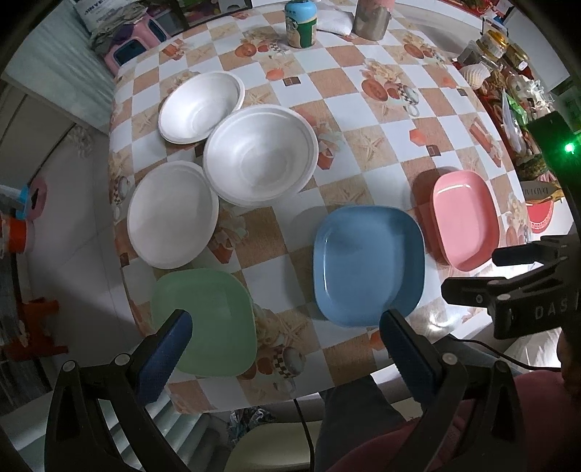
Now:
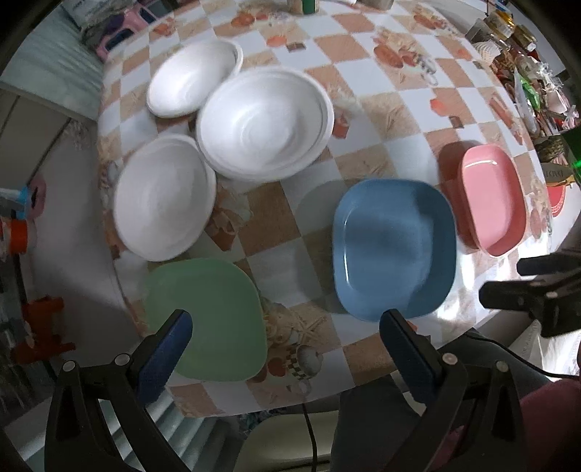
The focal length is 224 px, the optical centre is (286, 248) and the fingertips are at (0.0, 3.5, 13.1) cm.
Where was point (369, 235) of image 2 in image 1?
[346, 253]
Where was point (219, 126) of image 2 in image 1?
[222, 157]
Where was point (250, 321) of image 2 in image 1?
[243, 324]
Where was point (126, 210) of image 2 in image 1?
[138, 223]
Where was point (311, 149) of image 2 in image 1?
[299, 178]
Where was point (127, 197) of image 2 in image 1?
[139, 212]
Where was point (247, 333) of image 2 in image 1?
[240, 334]
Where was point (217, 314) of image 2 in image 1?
[215, 317]
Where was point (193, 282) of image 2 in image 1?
[195, 289]
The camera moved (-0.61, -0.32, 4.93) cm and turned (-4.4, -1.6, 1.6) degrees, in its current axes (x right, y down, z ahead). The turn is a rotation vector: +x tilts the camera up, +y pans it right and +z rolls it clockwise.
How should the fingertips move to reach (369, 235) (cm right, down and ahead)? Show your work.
In image 1: (346, 253)
Lens distortion: too large to triangulate
Estimated depth ≈ 24.5 cm
Right of the camera ≈ 9.6 cm
Down from the camera ≈ -1.5 cm
From the fingertips = (right, down, depth) − fingertips = (9.6, -1.5, 24.5) − (0.0, 3.5, 13.1) = (9.6, -5.0, 11.4) cm
Between the fingers? no
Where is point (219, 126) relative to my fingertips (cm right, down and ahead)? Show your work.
In image 1: (222, 157)
Lens distortion: too large to triangulate
Estimated depth ≈ 22.2 cm
Right of the camera ≈ -7.6 cm
Down from the camera ≈ -13.9 cm
From the fingertips = (right, down, depth) − fingertips = (-7.6, -13.9, 22.2) − (0.0, 3.5, 13.1) = (-7.6, -17.4, 9.1) cm
Between the fingers? no
